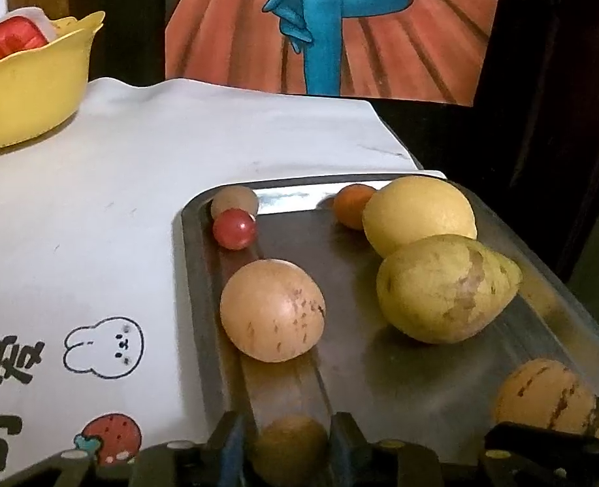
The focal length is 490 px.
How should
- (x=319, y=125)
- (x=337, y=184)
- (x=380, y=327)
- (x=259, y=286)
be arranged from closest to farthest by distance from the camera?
1. (x=259, y=286)
2. (x=380, y=327)
3. (x=337, y=184)
4. (x=319, y=125)

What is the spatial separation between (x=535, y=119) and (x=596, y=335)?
839mm

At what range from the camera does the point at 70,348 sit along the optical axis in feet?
0.688

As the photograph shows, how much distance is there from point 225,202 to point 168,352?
11.1 cm

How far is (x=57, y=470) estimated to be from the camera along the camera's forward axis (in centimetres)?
8.1

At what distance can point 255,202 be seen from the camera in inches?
12.00

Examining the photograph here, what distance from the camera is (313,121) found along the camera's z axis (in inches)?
19.12

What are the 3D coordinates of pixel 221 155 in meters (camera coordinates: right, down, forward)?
(-0.065, -0.075, 0.399)

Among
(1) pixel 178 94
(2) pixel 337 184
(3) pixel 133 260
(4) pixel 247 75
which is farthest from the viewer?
(4) pixel 247 75

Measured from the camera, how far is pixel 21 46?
1.132ft

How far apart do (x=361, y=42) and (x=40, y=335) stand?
29.80 inches

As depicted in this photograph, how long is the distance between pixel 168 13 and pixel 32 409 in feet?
2.305

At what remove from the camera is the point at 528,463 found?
0.088 metres

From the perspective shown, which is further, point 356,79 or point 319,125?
point 356,79

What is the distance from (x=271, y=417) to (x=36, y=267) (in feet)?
0.560

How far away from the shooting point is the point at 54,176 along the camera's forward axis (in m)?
0.354

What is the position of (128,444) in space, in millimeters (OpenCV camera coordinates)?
(-68, 78, 172)

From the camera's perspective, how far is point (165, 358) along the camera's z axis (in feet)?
0.695

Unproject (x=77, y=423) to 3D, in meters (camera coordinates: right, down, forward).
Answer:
(-0.092, 0.072, 0.176)

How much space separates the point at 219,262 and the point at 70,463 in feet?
0.624

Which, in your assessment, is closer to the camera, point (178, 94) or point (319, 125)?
point (319, 125)

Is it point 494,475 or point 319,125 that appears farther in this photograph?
point 319,125

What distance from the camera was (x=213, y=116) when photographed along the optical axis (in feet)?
1.557
